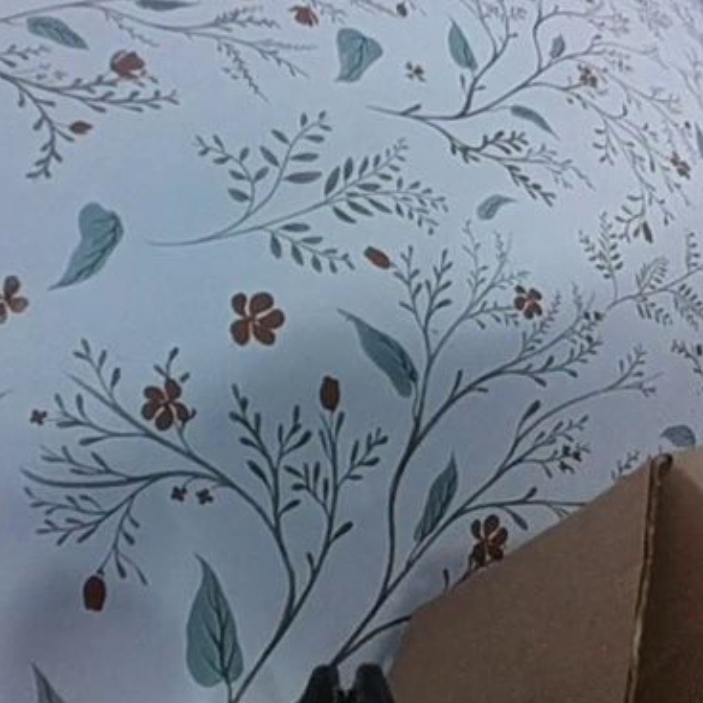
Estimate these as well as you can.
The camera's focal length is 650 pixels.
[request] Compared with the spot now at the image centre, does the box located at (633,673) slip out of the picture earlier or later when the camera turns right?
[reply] later
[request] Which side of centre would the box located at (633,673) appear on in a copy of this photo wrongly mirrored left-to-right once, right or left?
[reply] left
